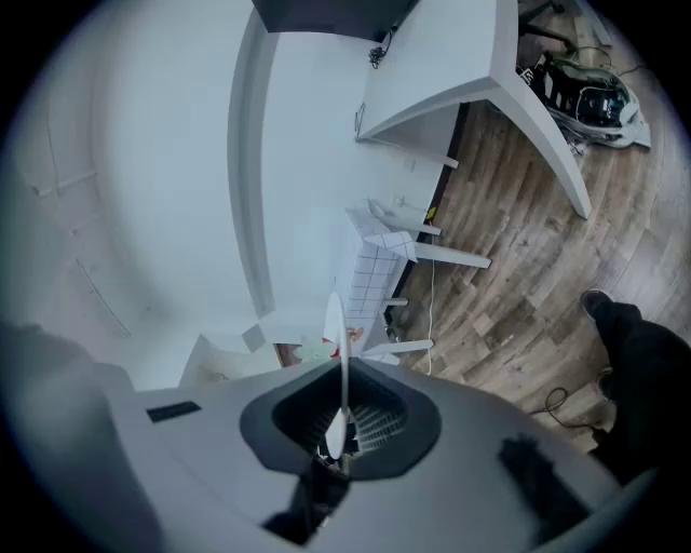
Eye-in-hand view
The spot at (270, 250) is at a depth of 119.4 cm.
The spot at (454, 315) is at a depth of 93.9 cm.
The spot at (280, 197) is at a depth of 97.3 cm.
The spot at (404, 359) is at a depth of 144.6 cm.
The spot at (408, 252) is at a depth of 52.8 cm.
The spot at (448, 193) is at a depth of 100.5 cm.
